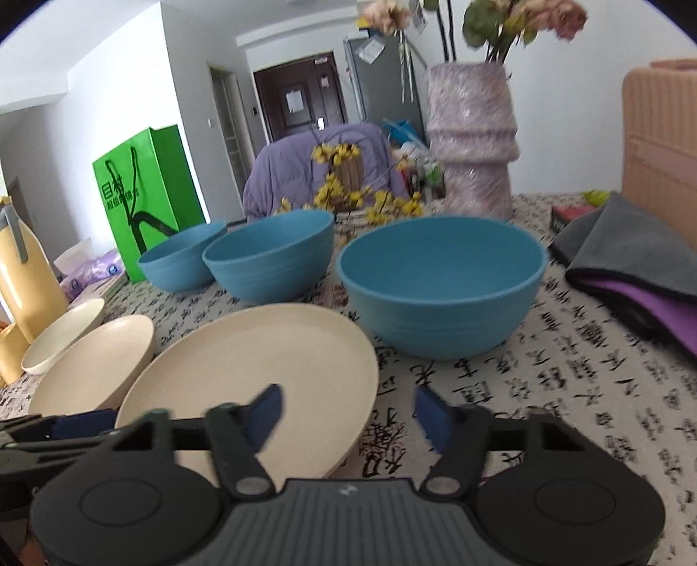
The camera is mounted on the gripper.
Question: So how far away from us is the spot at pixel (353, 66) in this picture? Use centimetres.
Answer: 225.8 centimetres.

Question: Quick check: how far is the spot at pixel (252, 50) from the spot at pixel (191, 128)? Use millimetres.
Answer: 2412 millimetres.

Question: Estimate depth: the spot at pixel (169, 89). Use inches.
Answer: 76.1 inches.

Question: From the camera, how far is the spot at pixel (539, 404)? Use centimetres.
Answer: 17.1 centimetres.

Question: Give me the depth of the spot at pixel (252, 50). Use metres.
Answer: 3.350 metres.

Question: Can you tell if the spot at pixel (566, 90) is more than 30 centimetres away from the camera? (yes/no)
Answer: Yes.

